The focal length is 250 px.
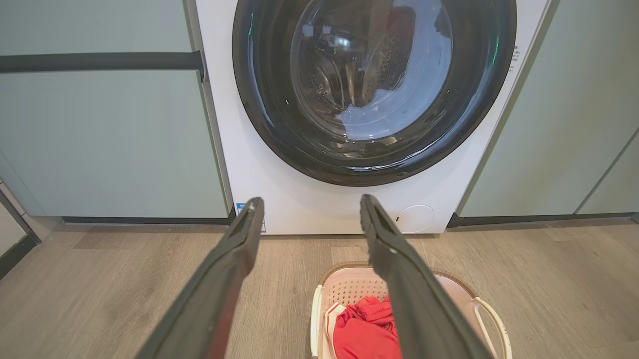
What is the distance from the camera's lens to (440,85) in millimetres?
471

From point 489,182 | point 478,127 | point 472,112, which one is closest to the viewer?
point 472,112

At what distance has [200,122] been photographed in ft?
1.670

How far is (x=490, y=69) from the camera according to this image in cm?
42.9

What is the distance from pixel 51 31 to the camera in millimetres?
396

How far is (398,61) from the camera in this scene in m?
0.463

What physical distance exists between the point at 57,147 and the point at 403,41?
771mm

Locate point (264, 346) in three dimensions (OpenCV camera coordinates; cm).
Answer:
(-10.8, 35.7, 49.2)

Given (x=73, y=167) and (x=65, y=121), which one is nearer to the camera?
(x=65, y=121)

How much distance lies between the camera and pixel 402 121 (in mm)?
515

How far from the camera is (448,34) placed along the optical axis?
422 millimetres

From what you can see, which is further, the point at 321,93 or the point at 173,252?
the point at 173,252

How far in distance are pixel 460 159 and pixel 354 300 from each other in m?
0.406

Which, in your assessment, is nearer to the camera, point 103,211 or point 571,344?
point 571,344

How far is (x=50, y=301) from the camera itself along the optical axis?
1.786 ft

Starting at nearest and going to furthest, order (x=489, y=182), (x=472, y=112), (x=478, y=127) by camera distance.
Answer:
(x=472, y=112) → (x=478, y=127) → (x=489, y=182)

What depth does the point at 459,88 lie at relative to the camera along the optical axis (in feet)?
1.508

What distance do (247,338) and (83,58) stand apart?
628 millimetres

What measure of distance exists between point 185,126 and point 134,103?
10.2 cm

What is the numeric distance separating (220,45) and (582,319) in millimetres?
1000

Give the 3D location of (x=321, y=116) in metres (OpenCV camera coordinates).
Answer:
(0.008, -0.117, 0.516)

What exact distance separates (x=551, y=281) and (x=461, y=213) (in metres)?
0.295

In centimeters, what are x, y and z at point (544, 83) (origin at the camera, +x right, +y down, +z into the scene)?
(48.3, -18.8, 49.8)
